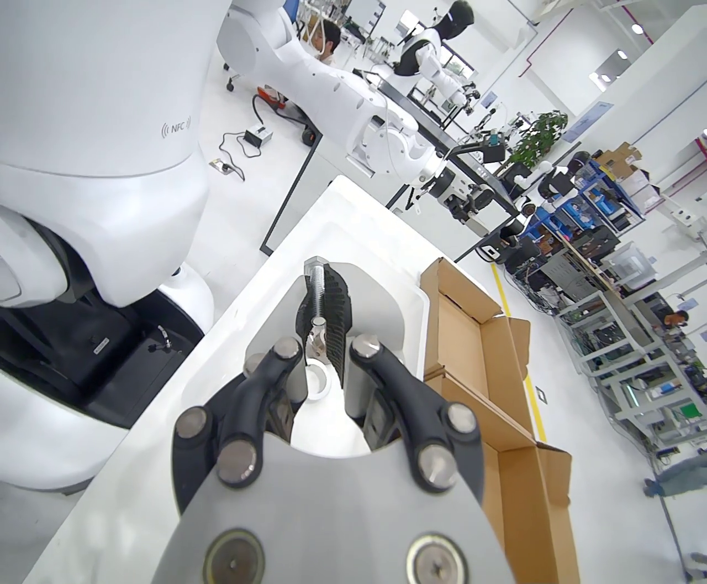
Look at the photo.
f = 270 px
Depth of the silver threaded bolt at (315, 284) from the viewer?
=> approx. 126 millimeters
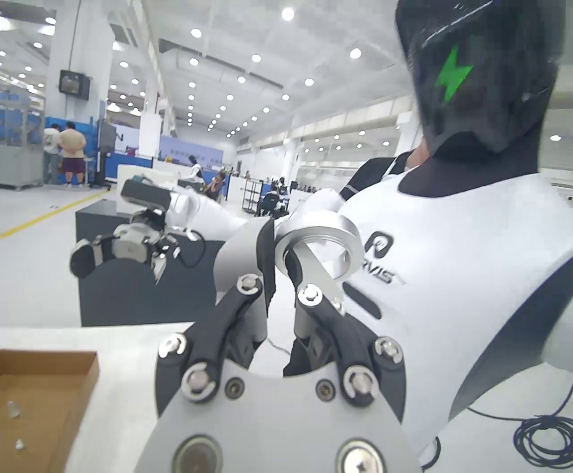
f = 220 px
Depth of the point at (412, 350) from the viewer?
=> approx. 208 millimeters
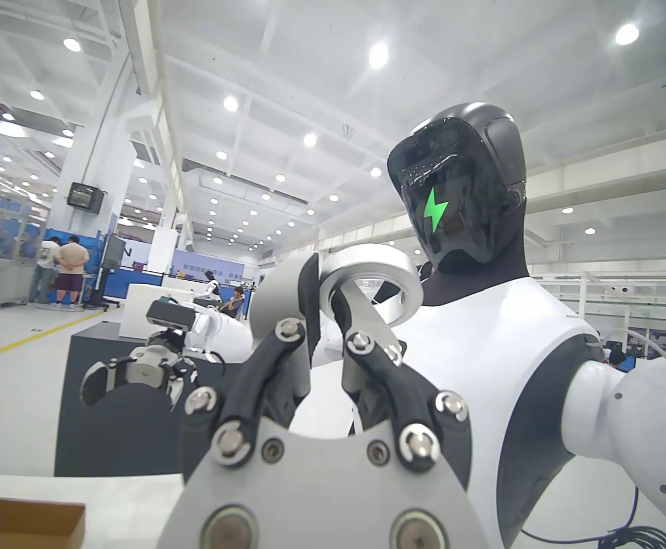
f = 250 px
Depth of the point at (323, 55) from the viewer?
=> approx. 4036 millimeters
